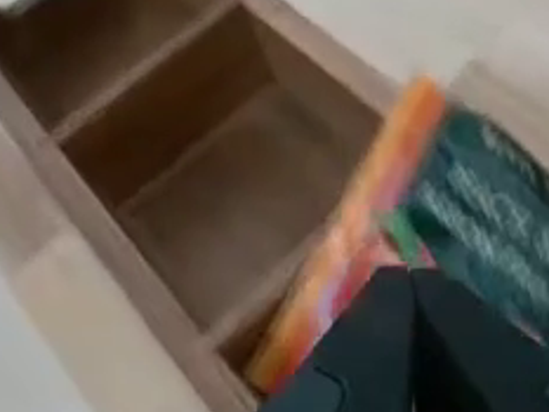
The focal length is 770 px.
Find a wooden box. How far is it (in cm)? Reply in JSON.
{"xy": [182, 102], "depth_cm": 22.1}
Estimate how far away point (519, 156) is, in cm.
13.7
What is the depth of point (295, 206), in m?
0.22
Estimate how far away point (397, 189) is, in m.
0.15
